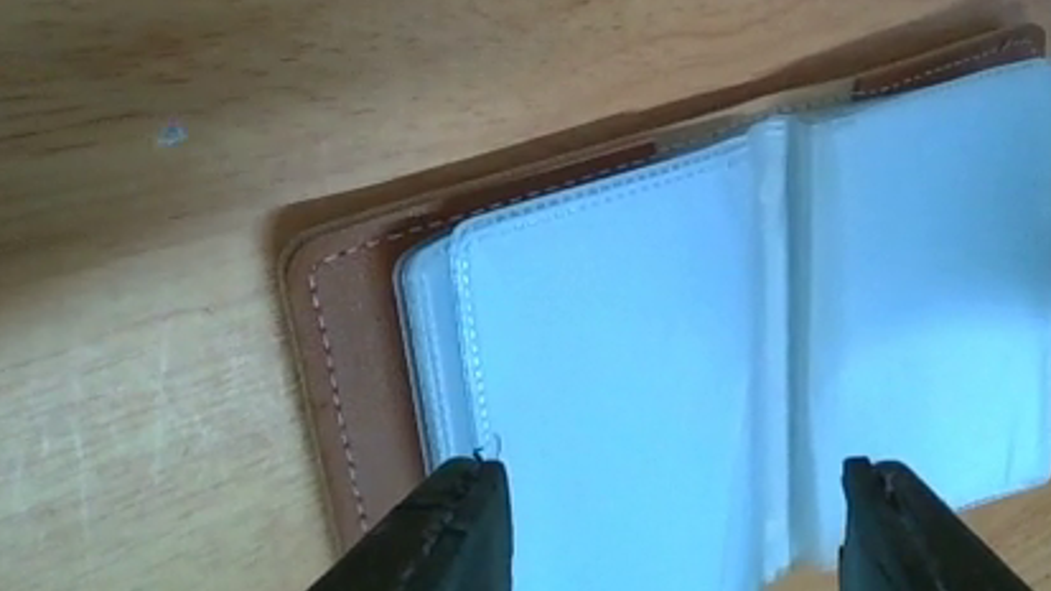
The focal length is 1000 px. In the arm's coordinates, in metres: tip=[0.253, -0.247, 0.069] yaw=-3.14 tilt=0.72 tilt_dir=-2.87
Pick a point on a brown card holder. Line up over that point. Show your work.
Brown card holder: at (339, 263)
Going straight down, the gripper lands at: (437, 335)
Gap right in the image ≈ -0.010 m
Gap up in the image ≈ 0.010 m
Image right, in the arm's axes = (cos(yaw), sin(yaw)) = (cos(-3.14), sin(-3.14)) = (-1.000, -0.002)
Image up, in the arm's axes = (-sin(yaw), cos(yaw)) = (0.002, -1.000)
Move = gap right × image right + gap up × image up = -0.010 × (-1.000, -0.002) + 0.010 × (0.002, -1.000) = (0.010, -0.010) m
Goal = tip + move = (0.253, -0.247) + (0.010, -0.010) = (0.263, -0.257) m
Length of the move = √(0.010² + (-0.010)²) = 0.014 m
Lined up before the move (within 0.02 m)? 0.014 < 0.02, so yes
